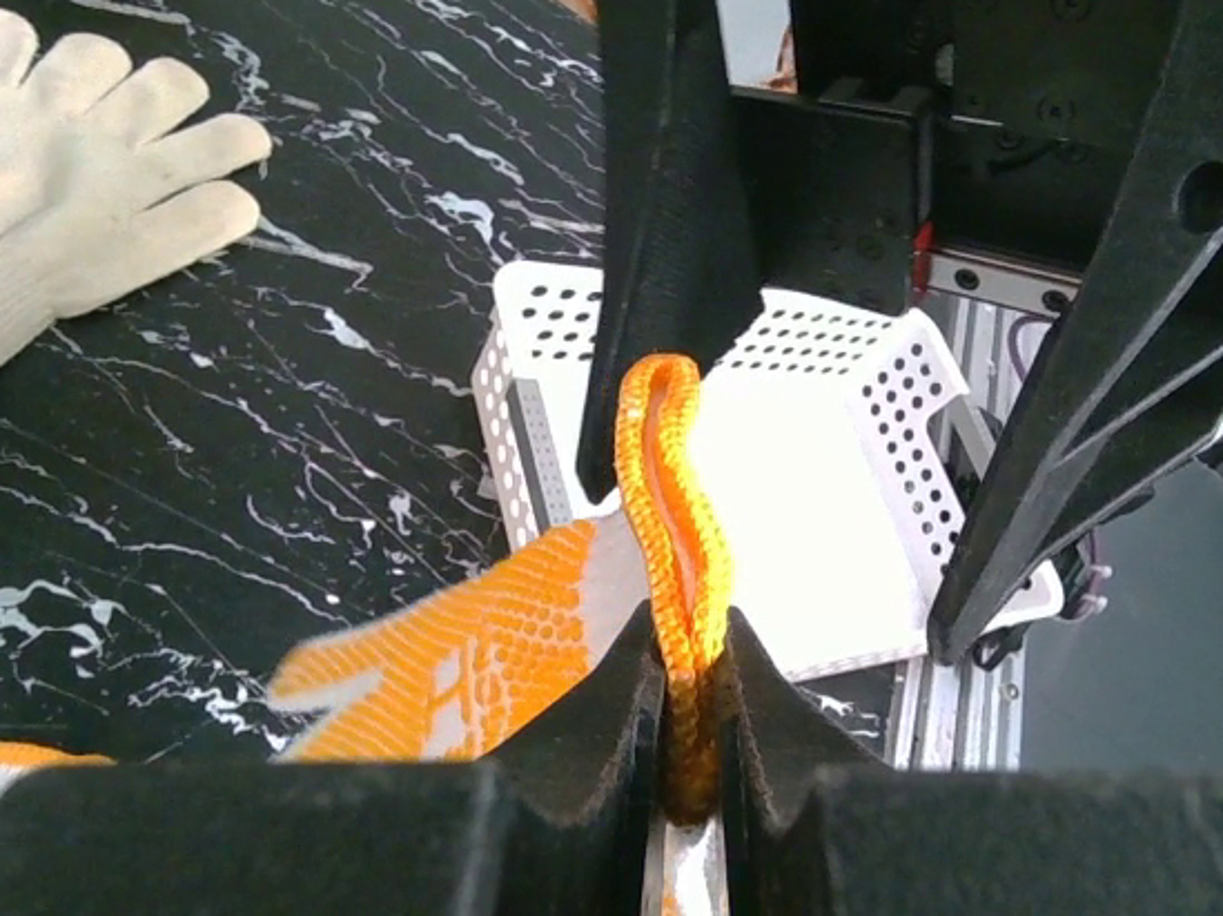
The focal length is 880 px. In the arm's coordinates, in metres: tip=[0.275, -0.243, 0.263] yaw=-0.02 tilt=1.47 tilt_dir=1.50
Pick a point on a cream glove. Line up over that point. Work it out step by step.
Cream glove: pixel (112, 199)
Going straight down, the gripper lands at: (383, 878)
Offset right in the picture ≈ -0.183 m
Offset up in the picture ≈ 0.273 m
Picture right, in the arm's axes = (cos(yaw), sin(yaw)) = (cos(-0.02), sin(-0.02)) = (1.000, -0.020)
Picture up, in the arm's axes = (-sin(yaw), cos(yaw)) = (0.020, 1.000)
Move = offset right · picture right + offset up · picture up = -0.183 · (1.000, -0.020) + 0.273 · (0.020, 1.000) = (-0.178, 0.277) m
Goal = tip + move = (0.275, -0.243) + (-0.178, 0.277) = (0.097, 0.034) m
Distance to move = √((-0.178)² + 0.277²) = 0.329 m
Already lined up (within 0.02 m)? 0.329 ≥ 0.02, so no
